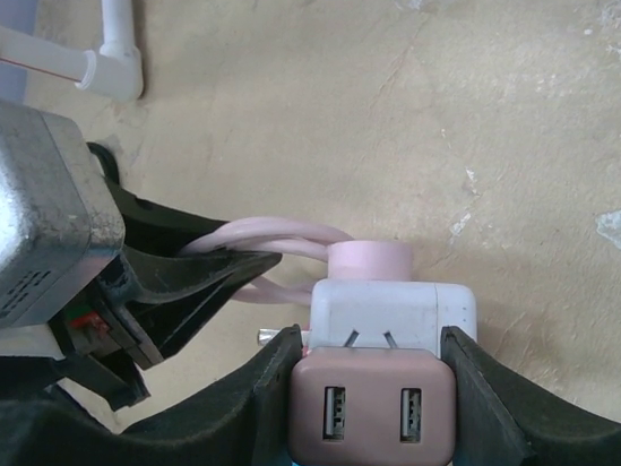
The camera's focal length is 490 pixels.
### Give me the depth of the spot at pixel (475, 255).
0.226 m.

### Looking at this photo, what's the depth of the socket at (395, 304)?
0.161 m.

### Relative to the camera, is the spot at pixel (465, 229) farther off than the plug at (370, 260)? Answer yes or no.
Yes.

### The spot at pixel (341, 303) closer than the pink block at (371, 412)? Answer yes or no.
No.

### In this image, is the spot at pixel (607, 304) over 0.09 m away from the camera? Answer yes or no.
Yes.

### The spot at pixel (598, 363) vs the spot at pixel (515, 422): how much deeper into the scene is the first?
0.114 m.

### What's the as-the-crow-flies distance from the spot at pixel (607, 304) to the pink block at (371, 412)?
0.129 m.

